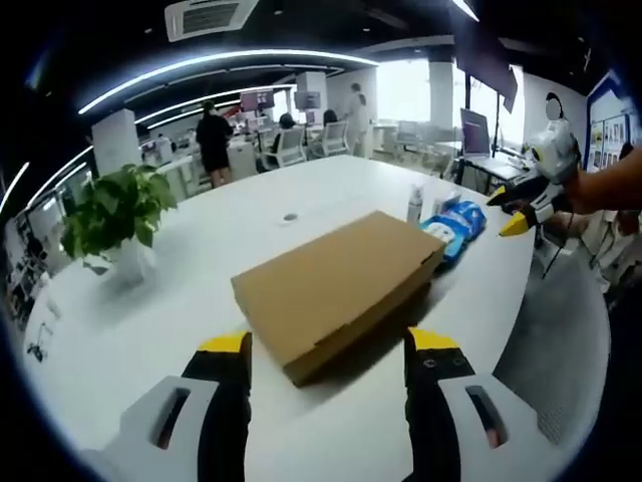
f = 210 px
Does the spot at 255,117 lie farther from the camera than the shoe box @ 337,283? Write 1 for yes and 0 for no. 1
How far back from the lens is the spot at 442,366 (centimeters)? Approximately 7 cm.
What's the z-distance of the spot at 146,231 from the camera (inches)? Roughly 13 in from the viewpoint.
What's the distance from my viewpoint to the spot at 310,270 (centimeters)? Roughly 28 cm from the viewpoint.
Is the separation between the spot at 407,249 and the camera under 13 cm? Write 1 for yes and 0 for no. 0
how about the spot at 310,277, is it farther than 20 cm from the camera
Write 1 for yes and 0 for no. 1
